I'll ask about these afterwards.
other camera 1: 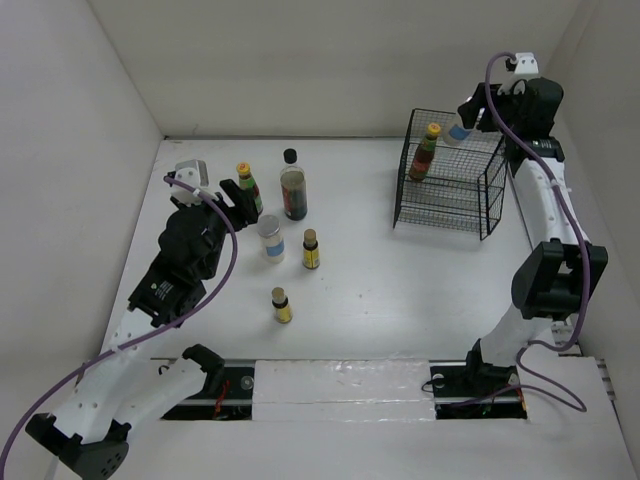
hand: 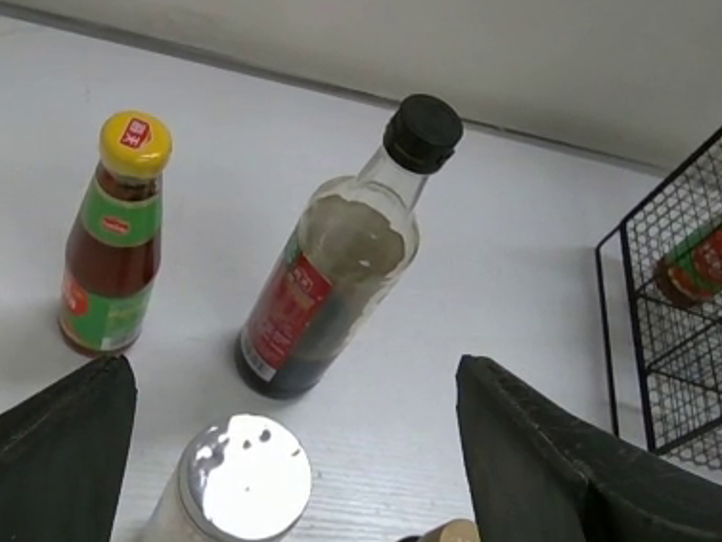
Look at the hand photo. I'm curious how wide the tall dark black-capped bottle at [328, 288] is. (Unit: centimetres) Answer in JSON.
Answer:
{"value_cm": 6.0}
